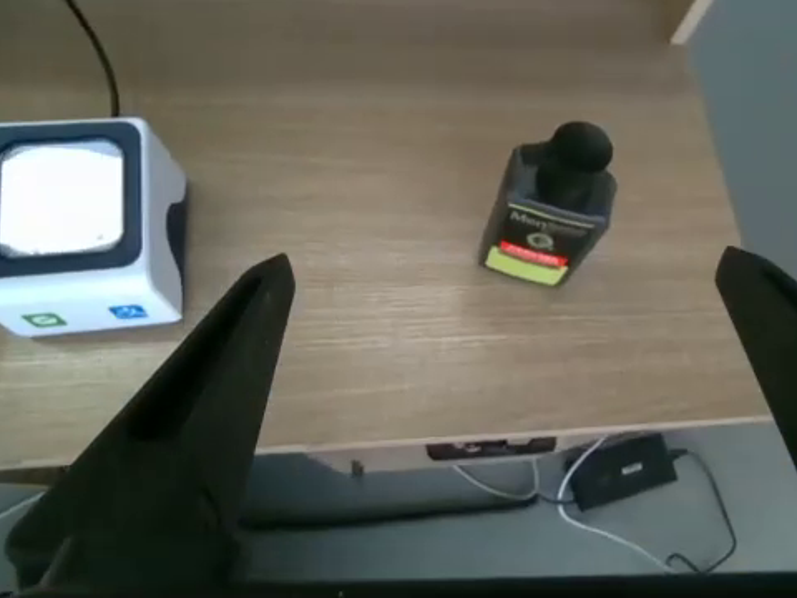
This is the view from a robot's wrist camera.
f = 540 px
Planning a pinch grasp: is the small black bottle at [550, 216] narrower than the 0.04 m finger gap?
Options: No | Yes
No
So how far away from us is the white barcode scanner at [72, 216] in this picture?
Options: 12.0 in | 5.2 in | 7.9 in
12.0 in
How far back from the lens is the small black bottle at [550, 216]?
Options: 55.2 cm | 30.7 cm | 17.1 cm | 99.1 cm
30.7 cm
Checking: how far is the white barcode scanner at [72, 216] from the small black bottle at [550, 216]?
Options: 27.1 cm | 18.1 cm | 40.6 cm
27.1 cm
